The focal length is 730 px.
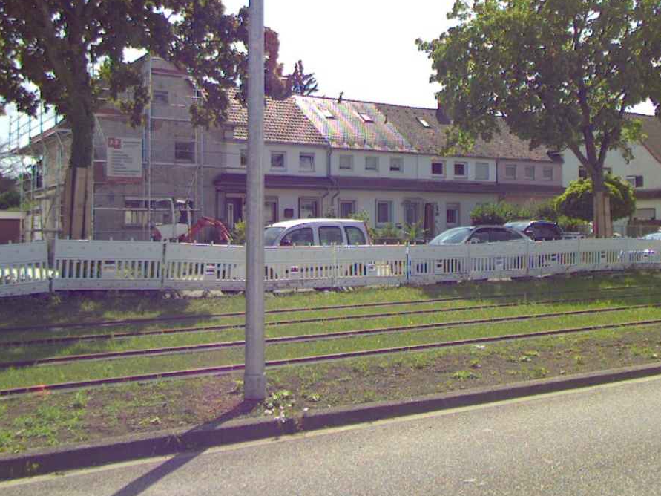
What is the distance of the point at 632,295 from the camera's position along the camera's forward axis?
15649 mm

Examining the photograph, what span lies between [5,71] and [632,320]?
13805 mm

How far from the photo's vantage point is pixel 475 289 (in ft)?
56.5

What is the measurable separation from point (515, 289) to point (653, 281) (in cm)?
458

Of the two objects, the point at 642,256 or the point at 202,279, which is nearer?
the point at 202,279

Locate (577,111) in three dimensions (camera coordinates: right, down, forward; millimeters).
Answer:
(8084, -4340, 24340)

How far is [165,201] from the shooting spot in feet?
99.0

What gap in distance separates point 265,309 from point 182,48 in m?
7.55

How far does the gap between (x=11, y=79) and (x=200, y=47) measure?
4.62 m

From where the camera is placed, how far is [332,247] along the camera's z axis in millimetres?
17318

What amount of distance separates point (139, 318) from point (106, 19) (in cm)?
622

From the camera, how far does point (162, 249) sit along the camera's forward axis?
14641 mm

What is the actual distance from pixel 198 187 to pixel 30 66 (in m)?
20.9

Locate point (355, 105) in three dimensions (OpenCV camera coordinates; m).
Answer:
(1.53, -8.48, 44.91)

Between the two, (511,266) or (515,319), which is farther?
(511,266)

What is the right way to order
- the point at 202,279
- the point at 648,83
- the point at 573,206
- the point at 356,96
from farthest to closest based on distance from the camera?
1. the point at 356,96
2. the point at 573,206
3. the point at 648,83
4. the point at 202,279

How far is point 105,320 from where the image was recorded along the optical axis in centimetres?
1157

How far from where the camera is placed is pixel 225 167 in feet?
118

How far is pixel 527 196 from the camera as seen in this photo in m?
43.9

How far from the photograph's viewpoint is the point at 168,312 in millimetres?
12543

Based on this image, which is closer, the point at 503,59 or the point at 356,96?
the point at 503,59

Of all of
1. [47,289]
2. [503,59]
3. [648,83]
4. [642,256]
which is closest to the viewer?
[47,289]

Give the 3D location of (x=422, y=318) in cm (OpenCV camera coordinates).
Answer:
(146, 109, 1198)
